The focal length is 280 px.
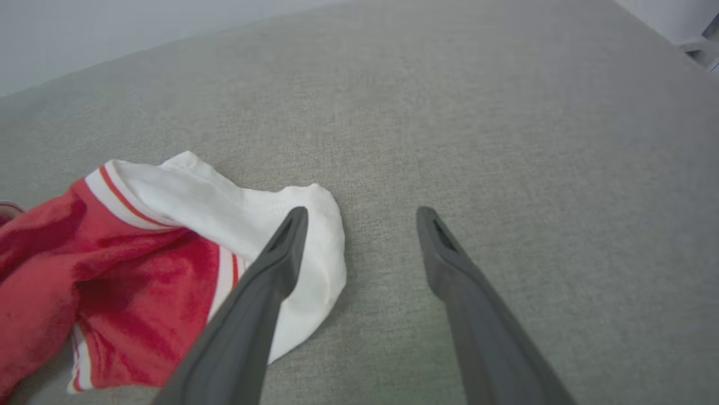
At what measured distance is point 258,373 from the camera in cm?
6.1

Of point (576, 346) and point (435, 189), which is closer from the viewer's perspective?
point (576, 346)

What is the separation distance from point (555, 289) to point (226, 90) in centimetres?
28.6

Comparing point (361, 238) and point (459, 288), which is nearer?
point (459, 288)

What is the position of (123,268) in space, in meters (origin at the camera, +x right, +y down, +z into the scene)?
(-0.132, 0.038, 0.148)

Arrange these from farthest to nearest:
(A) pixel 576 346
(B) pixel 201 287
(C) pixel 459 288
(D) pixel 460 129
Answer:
(D) pixel 460 129, (B) pixel 201 287, (A) pixel 576 346, (C) pixel 459 288

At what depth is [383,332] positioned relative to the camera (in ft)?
0.45

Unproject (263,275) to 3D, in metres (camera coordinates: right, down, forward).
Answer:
(-0.026, 0.021, 0.075)

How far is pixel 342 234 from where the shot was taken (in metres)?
0.15

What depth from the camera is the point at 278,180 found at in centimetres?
18.4

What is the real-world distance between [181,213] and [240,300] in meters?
0.09

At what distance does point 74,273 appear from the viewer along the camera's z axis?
12.8 centimetres

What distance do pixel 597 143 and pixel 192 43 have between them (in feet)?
1.37

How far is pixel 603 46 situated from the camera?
0.723ft

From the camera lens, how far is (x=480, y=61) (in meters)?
0.22

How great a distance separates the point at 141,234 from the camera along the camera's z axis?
14.1 cm

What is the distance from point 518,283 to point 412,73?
174 millimetres

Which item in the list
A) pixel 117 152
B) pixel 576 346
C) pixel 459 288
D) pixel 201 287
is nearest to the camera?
pixel 459 288

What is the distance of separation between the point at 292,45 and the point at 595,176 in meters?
0.28

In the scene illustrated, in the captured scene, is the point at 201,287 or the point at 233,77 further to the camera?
the point at 233,77

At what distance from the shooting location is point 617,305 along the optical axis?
0.13 m

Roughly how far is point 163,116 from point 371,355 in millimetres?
260

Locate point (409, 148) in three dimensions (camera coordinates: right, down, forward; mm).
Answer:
(34, -34, 185)
